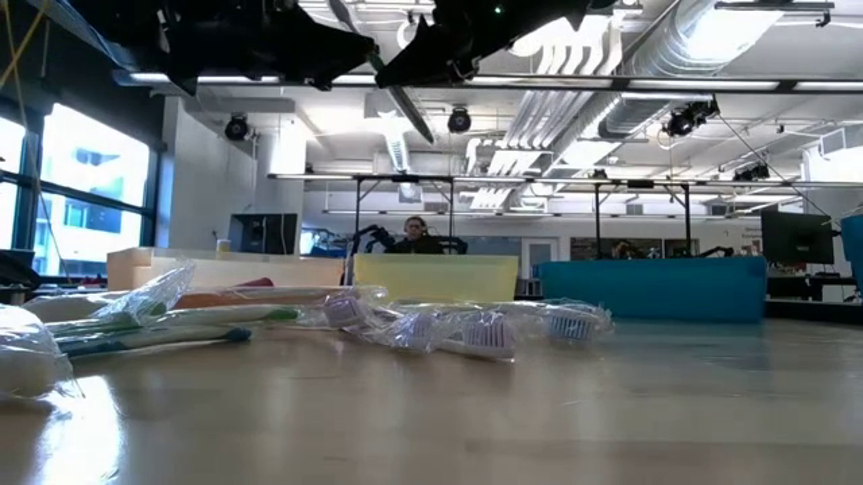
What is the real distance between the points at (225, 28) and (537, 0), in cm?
30.7
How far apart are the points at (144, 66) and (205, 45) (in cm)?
7.7
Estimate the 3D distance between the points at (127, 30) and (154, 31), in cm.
2.3
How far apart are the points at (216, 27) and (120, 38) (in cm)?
8.5
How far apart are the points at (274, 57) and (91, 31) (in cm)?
20.8
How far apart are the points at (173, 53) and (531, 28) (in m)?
0.365
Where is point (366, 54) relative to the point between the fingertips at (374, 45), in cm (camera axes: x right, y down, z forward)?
-1.0, 0.4, 1.3
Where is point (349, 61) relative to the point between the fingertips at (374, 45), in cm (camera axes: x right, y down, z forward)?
-2.8, 0.9, 1.8
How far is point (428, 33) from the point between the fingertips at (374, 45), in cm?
6.5
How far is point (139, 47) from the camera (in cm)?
42.9
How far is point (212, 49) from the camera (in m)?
0.443
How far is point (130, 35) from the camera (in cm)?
42.3
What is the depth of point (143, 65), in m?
0.459
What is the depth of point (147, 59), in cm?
45.3
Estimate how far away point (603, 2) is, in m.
0.453
